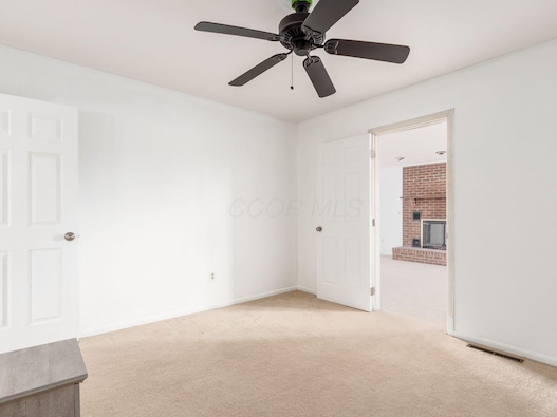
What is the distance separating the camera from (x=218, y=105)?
3.89 meters

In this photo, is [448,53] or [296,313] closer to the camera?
[448,53]

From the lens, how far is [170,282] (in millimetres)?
3541

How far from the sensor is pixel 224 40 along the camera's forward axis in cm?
244

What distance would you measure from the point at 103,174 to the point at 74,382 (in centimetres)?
230

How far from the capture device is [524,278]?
8.17ft

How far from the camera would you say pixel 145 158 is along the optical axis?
3.37 metres

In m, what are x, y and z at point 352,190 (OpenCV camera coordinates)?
(0.90, -0.22, 3.85)

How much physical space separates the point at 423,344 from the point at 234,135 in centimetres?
306

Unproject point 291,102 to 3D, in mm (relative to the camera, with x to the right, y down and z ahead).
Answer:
(157, -1256, 3821)

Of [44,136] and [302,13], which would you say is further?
[44,136]

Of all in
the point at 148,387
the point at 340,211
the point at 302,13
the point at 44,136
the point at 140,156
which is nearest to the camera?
the point at 302,13

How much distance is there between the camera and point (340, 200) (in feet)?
13.1

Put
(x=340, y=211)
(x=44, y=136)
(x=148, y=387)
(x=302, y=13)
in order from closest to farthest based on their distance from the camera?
(x=302, y=13), (x=148, y=387), (x=44, y=136), (x=340, y=211)

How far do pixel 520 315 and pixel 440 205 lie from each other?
540 centimetres

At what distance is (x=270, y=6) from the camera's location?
2.04 metres

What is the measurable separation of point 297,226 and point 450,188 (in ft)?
7.41

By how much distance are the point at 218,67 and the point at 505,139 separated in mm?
2537

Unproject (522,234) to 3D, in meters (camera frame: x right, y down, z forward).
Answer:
(1.97, 0.21, 2.50)

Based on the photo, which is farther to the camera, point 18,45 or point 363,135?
point 363,135

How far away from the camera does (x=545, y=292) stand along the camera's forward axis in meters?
2.37

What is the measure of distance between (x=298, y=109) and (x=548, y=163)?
104 inches

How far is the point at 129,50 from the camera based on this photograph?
266 centimetres
